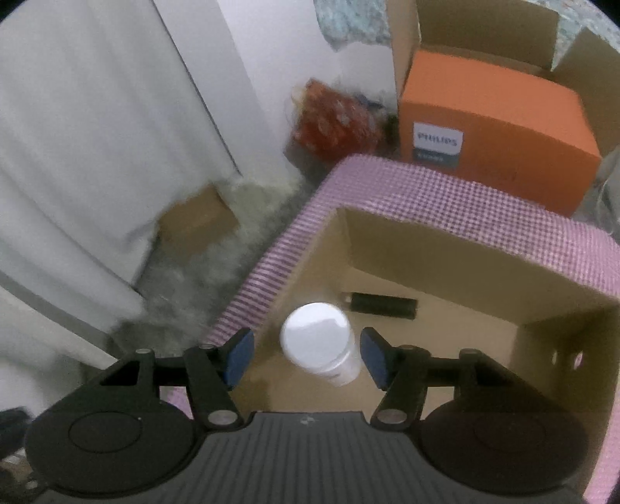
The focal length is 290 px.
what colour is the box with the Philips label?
orange
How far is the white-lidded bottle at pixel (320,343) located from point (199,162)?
1.135 metres
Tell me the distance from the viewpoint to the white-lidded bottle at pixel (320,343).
About 0.201 metres.
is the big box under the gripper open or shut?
It's open at the top.
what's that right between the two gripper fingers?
It's a white cylindrical container with a round white top.
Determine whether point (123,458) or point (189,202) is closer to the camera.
I'd say point (123,458).
